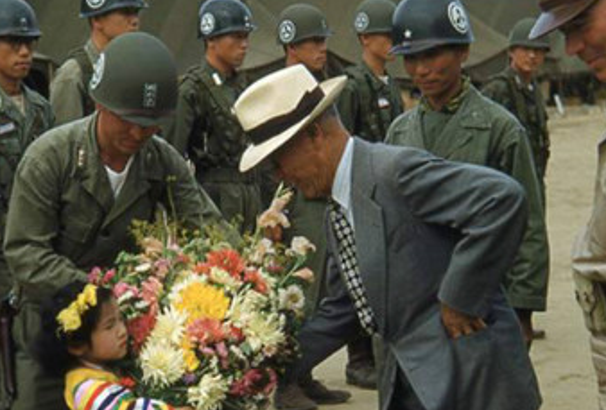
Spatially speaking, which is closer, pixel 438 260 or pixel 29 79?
pixel 438 260

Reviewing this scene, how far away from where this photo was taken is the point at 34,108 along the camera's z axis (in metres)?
7.23

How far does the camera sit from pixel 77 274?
15.8 feet

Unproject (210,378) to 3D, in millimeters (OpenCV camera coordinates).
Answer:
(-302, 569, 4246)

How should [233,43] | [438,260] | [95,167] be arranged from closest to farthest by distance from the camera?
[438,260] < [95,167] < [233,43]

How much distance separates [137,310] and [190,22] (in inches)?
1004

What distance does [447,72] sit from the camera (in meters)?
6.03

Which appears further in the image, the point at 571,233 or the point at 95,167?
the point at 571,233

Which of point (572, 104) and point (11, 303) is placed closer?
point (11, 303)

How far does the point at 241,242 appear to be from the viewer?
492 centimetres

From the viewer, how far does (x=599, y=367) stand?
402 cm

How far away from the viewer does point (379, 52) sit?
381 inches

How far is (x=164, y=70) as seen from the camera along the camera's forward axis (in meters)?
4.89

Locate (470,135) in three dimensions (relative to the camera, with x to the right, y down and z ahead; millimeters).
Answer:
(751, -313, 5917)

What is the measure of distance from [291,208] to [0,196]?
106 inches

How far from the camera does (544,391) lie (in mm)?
9069

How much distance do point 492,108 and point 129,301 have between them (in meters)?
2.25

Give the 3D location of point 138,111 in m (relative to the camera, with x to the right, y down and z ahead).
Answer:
(-0.61, -0.35, 4.87)

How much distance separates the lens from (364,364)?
9.62m

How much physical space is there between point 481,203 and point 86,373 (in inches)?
60.2

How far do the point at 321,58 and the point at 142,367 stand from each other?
553 cm

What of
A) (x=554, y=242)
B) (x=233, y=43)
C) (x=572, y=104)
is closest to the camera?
(x=233, y=43)

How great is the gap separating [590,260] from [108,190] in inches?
78.3
